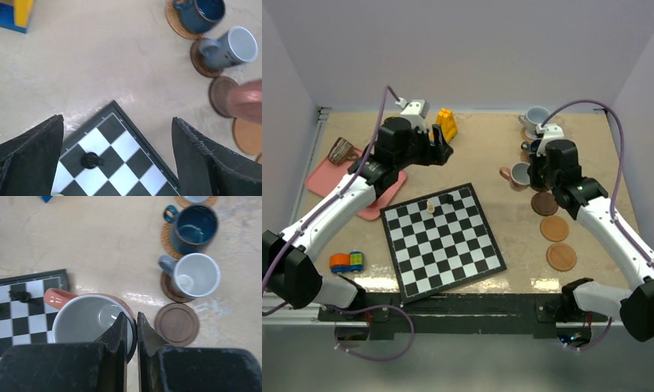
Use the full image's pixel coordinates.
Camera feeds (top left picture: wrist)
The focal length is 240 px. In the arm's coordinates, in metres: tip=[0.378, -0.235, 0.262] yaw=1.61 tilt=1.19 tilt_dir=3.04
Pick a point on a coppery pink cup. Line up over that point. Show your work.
Coppery pink cup: at (259, 103)
Going straight down, the gripper lands at: (69, 147)
Gap right in the picture ≈ 0.188 m
Gap up in the picture ≈ 0.042 m
Picture right, in the arm's axes = (cos(yaw), sin(yaw)) = (cos(1.61), sin(1.61)) = (-0.039, 0.999)
Picture up, in the arm's axes = (-sin(yaw), cos(yaw)) = (-0.999, -0.039)
Move = gap right * picture right + gap up * picture up = 0.188 * (-0.039, 0.999) + 0.042 * (-0.999, -0.039) = (-0.049, 0.186) m
New position = tip + move = (0.378, -0.235) + (-0.049, 0.186) = (0.329, -0.049) m
Length of the move = sqrt((-0.049)^2 + 0.186^2) = 0.192 m
Lined up before the move (within 0.02 m)? 0.192 >= 0.02, so no
